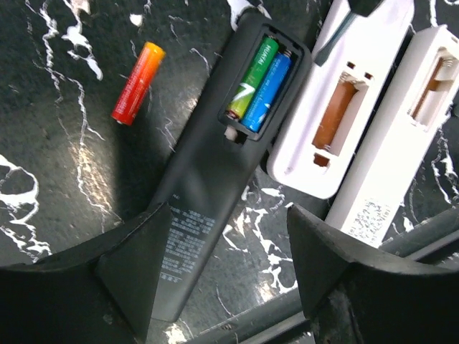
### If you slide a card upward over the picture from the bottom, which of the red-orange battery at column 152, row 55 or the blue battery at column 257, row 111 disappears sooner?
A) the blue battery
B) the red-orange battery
A)

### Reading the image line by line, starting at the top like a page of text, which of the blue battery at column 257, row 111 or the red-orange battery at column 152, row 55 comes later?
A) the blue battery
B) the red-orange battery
A)

